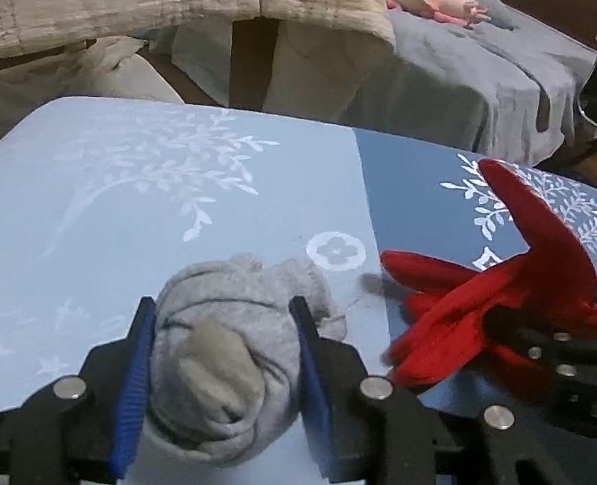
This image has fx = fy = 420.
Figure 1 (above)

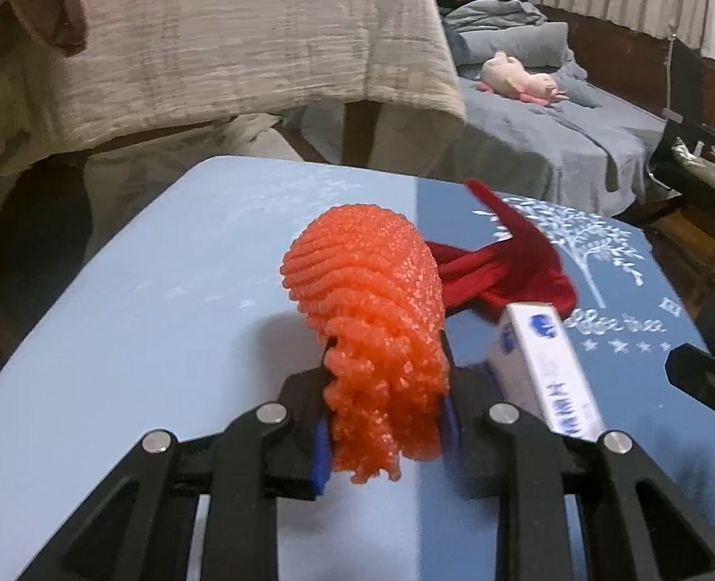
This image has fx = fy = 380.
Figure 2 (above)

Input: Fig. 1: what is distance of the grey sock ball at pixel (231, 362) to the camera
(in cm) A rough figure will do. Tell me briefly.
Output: 10 centimeters, roughly.
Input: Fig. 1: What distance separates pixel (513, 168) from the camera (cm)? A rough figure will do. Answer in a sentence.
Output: Its depth is about 34 centimeters.
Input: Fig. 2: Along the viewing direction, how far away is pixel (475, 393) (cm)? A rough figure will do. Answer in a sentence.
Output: I'd say 9 centimeters.
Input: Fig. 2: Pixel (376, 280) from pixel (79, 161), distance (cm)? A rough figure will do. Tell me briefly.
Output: Approximately 215 centimeters.
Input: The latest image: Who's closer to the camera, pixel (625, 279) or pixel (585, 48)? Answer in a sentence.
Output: That's pixel (625, 279).
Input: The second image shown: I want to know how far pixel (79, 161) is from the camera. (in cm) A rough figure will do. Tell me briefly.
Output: About 153 centimeters.
